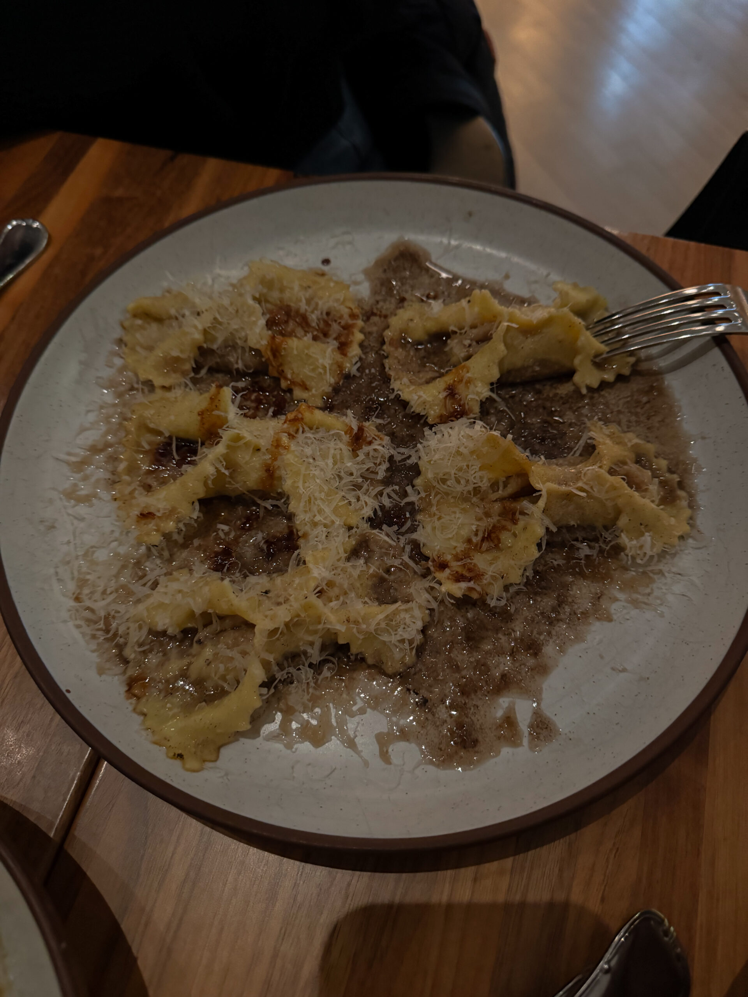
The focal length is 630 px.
Q1. Estimate the distance that separates the yellow pasta dough near 531,499 and the fork tine near 660,315.
1. 8 cm
2. 18 cm
3. 4 cm
A1. 1

Q2. Tell me the distance between the camera and the yellow pasta dough near 531,499.
1. 22 cm
2. 11 cm
A2. 1

Q3. Quick one: the spot at 94,567 or the spot at 664,833, which is farther out from the camera?
1. the spot at 94,567
2. the spot at 664,833
A3. 1

